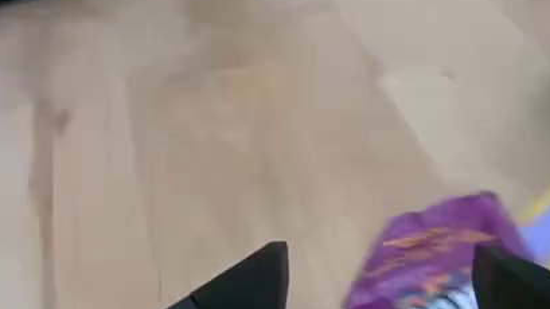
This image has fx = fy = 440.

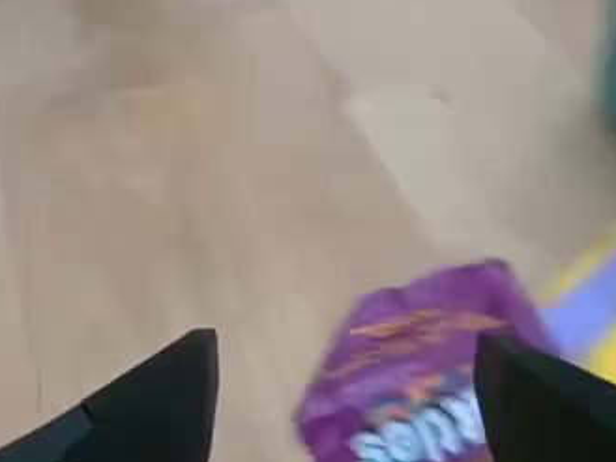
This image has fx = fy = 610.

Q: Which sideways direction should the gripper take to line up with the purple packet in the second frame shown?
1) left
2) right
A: 2
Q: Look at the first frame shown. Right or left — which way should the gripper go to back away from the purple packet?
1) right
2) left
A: 2
